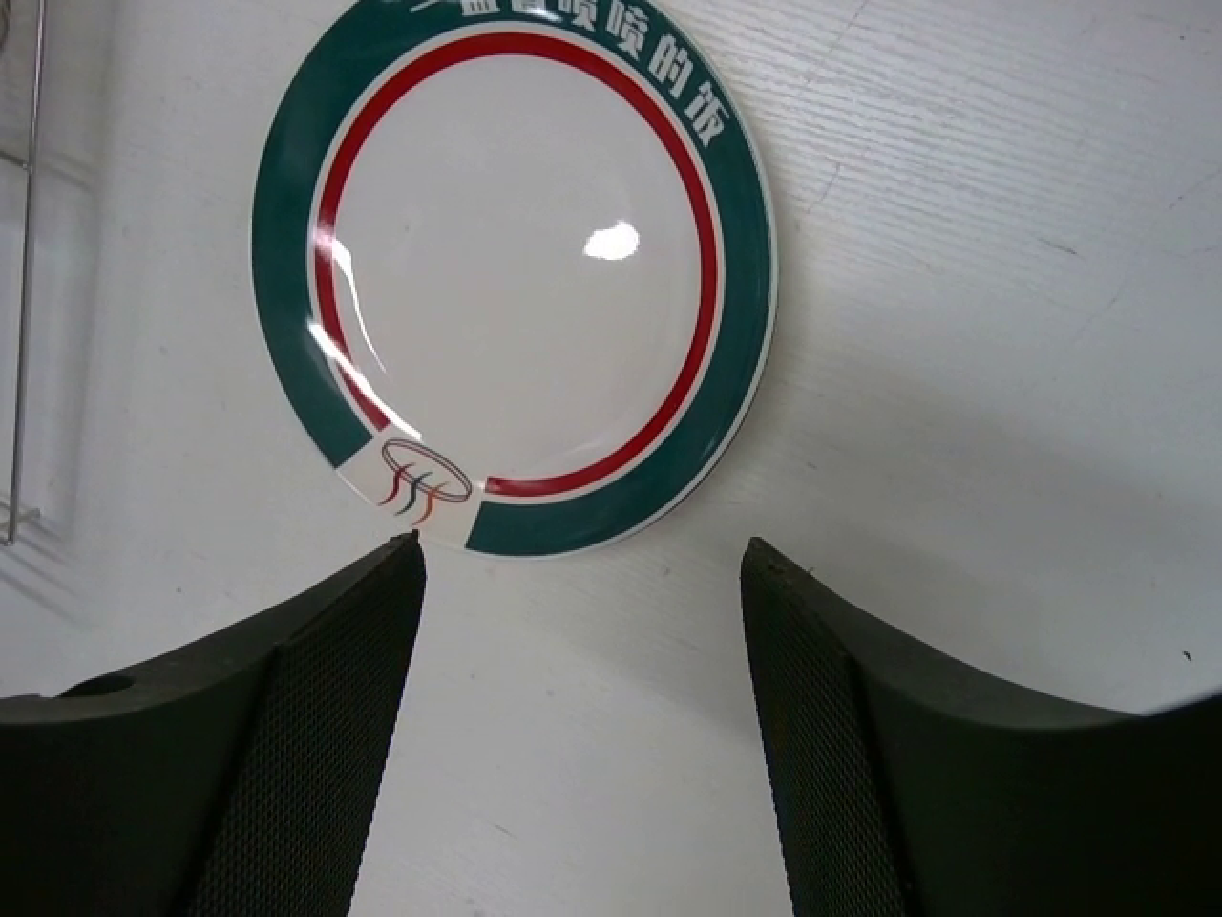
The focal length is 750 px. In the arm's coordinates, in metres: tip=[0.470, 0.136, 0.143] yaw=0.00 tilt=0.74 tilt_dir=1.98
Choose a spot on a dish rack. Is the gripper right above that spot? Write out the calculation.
Dish rack: at (14, 514)
Where the gripper would land: (700, 458)
Offset right in the picture ≈ -0.389 m
Offset up in the picture ≈ -0.068 m
Picture right, in the arm's axes = (cos(yaw), sin(yaw)) = (cos(0.00), sin(0.00)) = (1.000, 0.000)
Picture up, in the arm's axes = (-sin(yaw), cos(yaw)) = (0.000, 1.000)
Move = offset right × picture right + offset up × picture up = -0.389 × (1.000, 0.000) + (-0.068) × (0.000, 1.000) = (-0.389, -0.068) m
New position = tip + move = (0.470, 0.136) + (-0.389, -0.068) = (0.081, 0.068) m
Length of the move = √((-0.389)² + (-0.068)²) = 0.395 m
Lined up (within 0.02 m)? 0.395 ≥ 0.02, so no
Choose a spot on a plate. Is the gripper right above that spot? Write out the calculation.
Plate: at (516, 249)
Where the gripper would land: (700, 458)
Offset right in the picture ≈ -0.069 m
Offset up in the picture ≈ 0.066 m
Picture right, in the arm's axes = (cos(yaw), sin(yaw)) = (cos(0.00), sin(0.00)) = (1.000, 0.000)
Picture up, in the arm's axes = (-sin(yaw), cos(yaw)) = (0.000, 1.000)
Move = offset right × picture right + offset up × picture up = -0.069 × (1.000, 0.000) + 0.066 × (0.000, 1.000) = (-0.069, 0.066) m
New position = tip + move = (0.470, 0.136) + (-0.069, 0.066) = (0.401, 0.202) m
Length of the move = √((-0.069)² + 0.066²) = 0.095 m
Lined up (within 0.02 m)? 0.095 ≥ 0.02, so no
